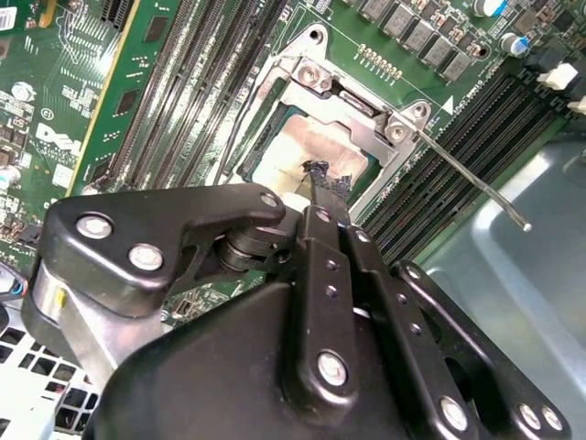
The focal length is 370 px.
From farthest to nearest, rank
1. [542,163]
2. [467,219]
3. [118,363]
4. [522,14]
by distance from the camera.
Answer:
[467,219]
[542,163]
[522,14]
[118,363]

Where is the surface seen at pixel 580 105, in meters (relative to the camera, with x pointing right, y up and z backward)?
(0.117, 0.045, -0.145)

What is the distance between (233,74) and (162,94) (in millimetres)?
31

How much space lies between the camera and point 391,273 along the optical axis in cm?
11.9

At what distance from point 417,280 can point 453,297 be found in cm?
7.8

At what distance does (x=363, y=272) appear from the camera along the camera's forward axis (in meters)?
0.104

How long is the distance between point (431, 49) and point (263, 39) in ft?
0.215

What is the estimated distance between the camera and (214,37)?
14.0 centimetres

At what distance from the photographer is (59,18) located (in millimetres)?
137

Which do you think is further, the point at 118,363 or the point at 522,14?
the point at 522,14

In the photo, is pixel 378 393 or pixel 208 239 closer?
pixel 378 393

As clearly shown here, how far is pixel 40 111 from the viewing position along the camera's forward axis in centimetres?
15.6

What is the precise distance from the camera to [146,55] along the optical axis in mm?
131

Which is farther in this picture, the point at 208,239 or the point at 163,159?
the point at 163,159

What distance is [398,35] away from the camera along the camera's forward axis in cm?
13.7

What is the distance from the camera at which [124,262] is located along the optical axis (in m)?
0.066

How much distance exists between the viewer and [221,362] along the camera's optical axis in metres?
0.061

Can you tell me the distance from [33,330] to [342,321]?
0.067 m

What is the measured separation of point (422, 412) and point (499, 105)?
14.2cm

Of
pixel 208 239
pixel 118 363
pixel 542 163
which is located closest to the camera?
pixel 118 363

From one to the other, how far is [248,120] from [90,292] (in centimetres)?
10.9

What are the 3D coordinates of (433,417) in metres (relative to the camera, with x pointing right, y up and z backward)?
(0.025, -0.034, -0.062)

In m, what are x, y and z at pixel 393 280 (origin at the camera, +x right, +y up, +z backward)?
(0.029, -0.018, -0.103)
